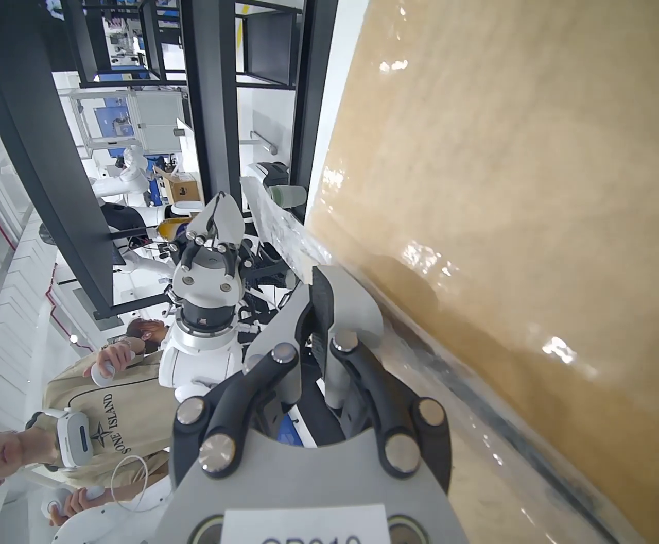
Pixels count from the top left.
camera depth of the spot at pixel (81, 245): 47.4 centimeters.
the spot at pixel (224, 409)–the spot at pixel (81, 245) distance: 62.3 centimeters.
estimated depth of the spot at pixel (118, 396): 77.9 centimeters.
